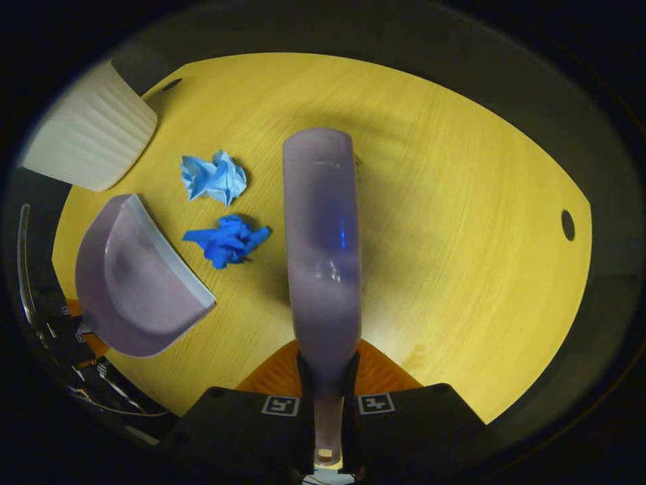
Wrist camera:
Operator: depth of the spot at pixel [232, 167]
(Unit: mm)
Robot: 184 mm
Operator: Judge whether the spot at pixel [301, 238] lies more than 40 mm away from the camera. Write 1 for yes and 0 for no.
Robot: 1
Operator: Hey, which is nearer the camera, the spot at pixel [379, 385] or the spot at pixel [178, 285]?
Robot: the spot at pixel [379, 385]
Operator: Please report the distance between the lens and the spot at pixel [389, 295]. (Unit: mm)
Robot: 183 mm
